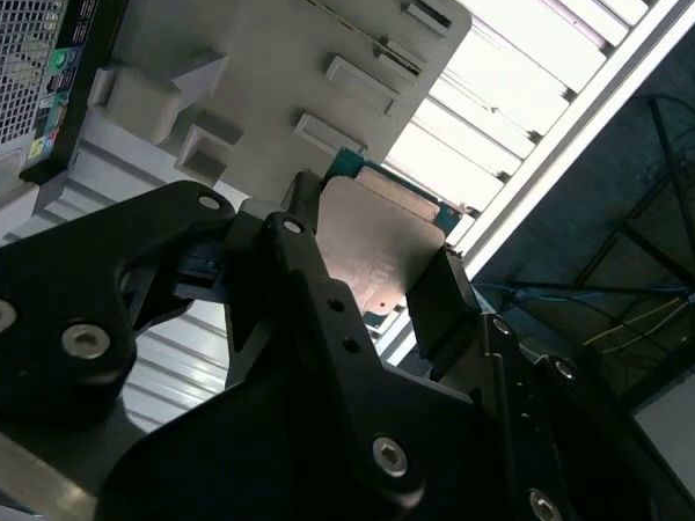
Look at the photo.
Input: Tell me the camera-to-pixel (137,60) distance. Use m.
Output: 0.333 meters
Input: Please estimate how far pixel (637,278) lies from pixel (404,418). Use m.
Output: 1.551 meters
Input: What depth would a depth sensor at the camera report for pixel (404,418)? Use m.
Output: 0.069 meters
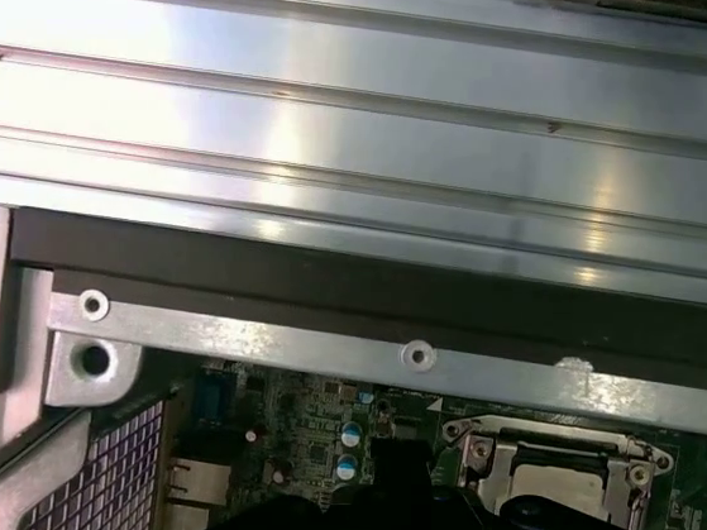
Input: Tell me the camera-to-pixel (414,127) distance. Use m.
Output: 0.248 meters
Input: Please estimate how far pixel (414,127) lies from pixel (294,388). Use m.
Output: 0.139 meters
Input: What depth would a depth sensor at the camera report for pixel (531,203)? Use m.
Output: 0.247 meters
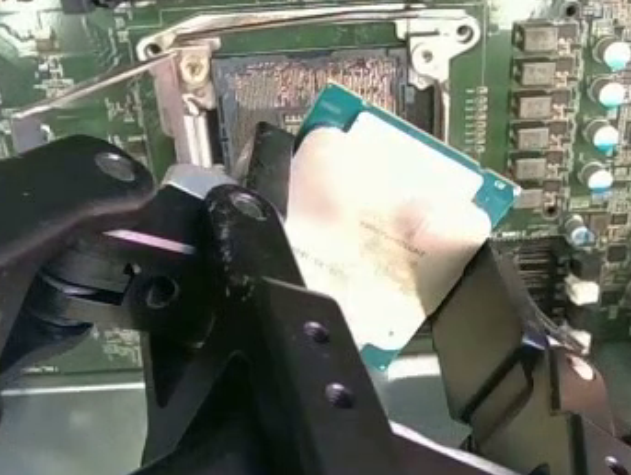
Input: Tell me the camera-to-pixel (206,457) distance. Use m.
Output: 0.073 meters
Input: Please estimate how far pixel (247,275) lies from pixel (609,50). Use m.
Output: 0.167 meters
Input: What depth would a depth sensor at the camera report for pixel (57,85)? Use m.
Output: 0.230 meters
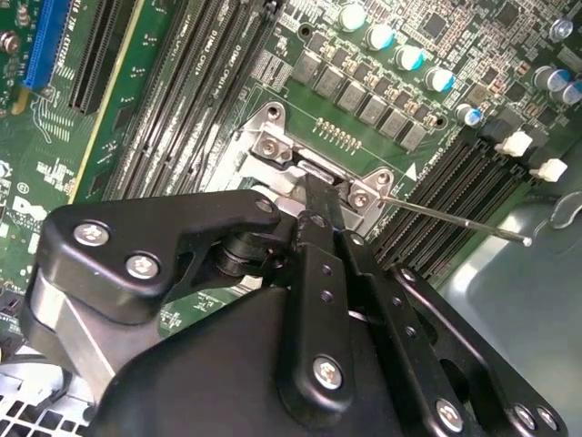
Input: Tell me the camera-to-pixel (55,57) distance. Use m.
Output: 0.140 meters
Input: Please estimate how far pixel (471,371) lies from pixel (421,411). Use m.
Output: 0.038 meters
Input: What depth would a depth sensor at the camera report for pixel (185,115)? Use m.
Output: 0.148 meters
